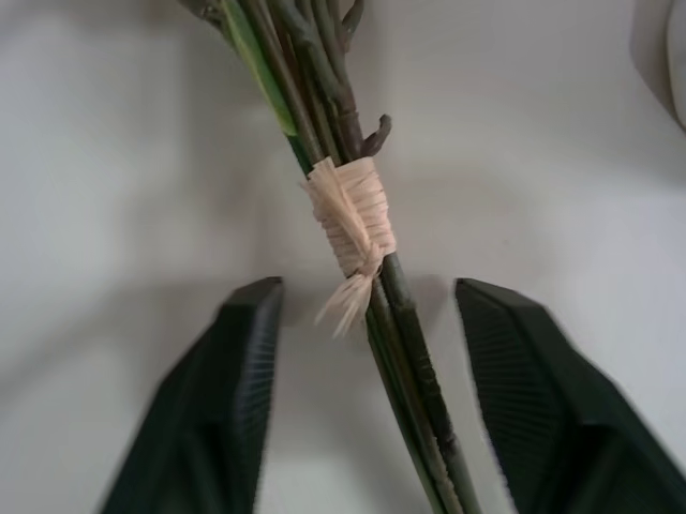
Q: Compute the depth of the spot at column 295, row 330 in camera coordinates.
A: 10.6 cm
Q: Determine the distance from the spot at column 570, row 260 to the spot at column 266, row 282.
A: 7.8 cm
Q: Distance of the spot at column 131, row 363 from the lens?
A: 10.5 cm
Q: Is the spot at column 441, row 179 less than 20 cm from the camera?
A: yes
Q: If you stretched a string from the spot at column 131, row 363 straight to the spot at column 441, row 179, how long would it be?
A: 9.2 cm
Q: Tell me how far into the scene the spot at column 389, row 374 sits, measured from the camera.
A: 9.6 cm
